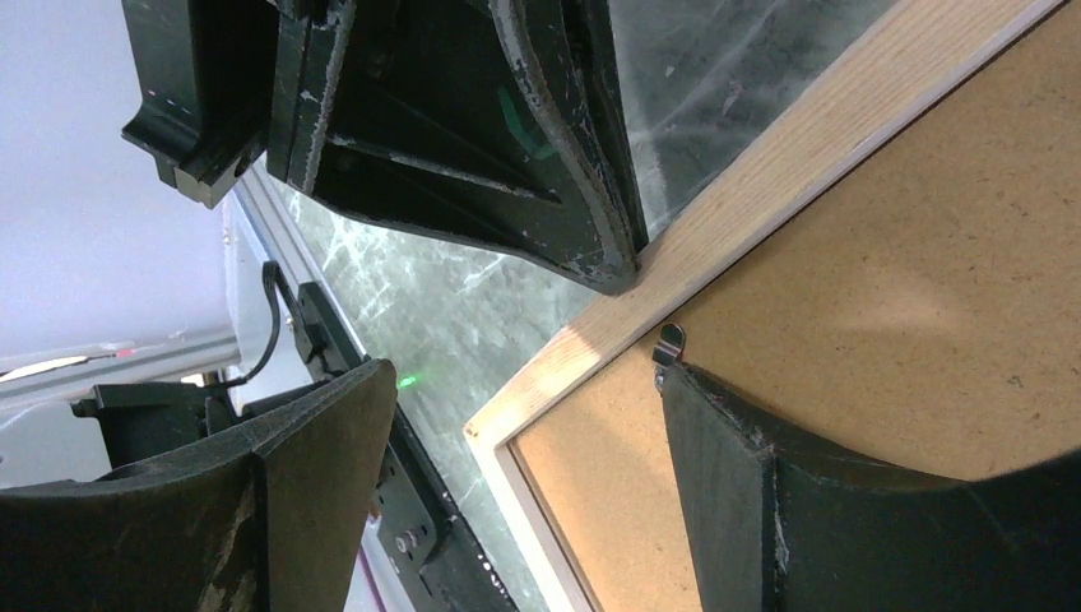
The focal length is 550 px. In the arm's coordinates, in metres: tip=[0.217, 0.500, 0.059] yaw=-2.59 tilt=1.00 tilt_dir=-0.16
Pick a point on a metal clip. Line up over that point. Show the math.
Metal clip: pixel (673, 338)
Going straight down, the gripper lands at: (590, 353)
Offset right in the image ≈ 0.023 m
Offset up in the image ≈ 0.009 m
Image right, in the arm's axes = (cos(yaw), sin(yaw)) = (cos(-2.59), sin(-2.59)) = (-0.852, -0.524)
Image up, in the arm's axes = (-sin(yaw), cos(yaw)) = (0.524, -0.852)
Move = offset right × image right + offset up × image up = 0.023 × (-0.852, -0.524) + 0.009 × (0.524, -0.852) = (-0.015, -0.020) m
Target = tip + move = (0.217, 0.500) + (-0.015, -0.020) = (0.202, 0.480) m
Distance to move = √((-0.015)² + (-0.020)²) = 0.025 m
Lined up before moving (within 0.02 m)? 0.025 ≥ 0.02, so no
